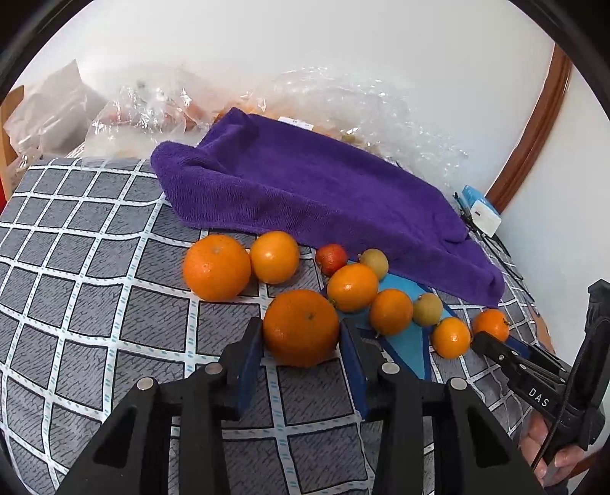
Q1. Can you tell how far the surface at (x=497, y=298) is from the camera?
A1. 22.3 centimetres.

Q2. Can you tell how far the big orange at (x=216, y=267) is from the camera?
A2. 11.6 centimetres.

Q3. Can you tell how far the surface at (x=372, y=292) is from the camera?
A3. 14.6 centimetres.

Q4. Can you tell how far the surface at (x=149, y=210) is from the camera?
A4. 15.1 centimetres.

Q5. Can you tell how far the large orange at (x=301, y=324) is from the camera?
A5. 10.4 centimetres.

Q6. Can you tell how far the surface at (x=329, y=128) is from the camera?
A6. 35.5 centimetres.

